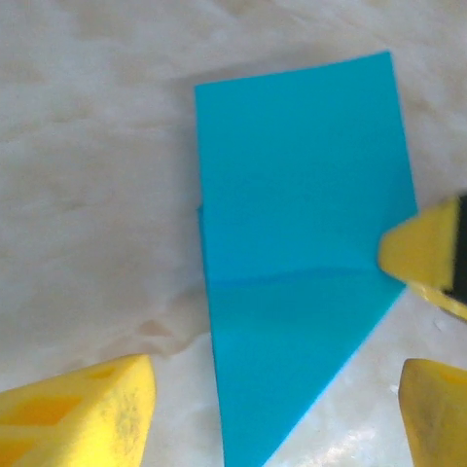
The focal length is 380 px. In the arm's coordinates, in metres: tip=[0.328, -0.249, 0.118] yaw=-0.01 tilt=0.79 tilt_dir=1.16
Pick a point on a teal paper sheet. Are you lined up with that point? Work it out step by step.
Teal paper sheet: pixel (305, 172)
Spot straight below the gripper: (198, 356)
Gap right in the picture ≈ 0.035 m
Gap up in the picture ≈ 0.082 m
Picture right, in the arm's axes = (cos(yaw), sin(yaw)) = (cos(-0.01), sin(-0.01)) = (1.000, -0.010)
Picture up, in the arm's axes = (-sin(yaw), cos(yaw)) = (0.010, 1.000)
Move = gap right × picture right + gap up × picture up = 0.035 × (1.000, -0.010) + 0.082 × (0.010, 1.000) = (0.036, 0.082) m
Target = tip + move = (0.328, -0.249) + (0.036, 0.082) = (0.364, -0.167) m
Distance to move = √(0.036² + 0.082²) = 0.090 m
Lined up (within 0.02 m)? 0.090 ≥ 0.02, so no
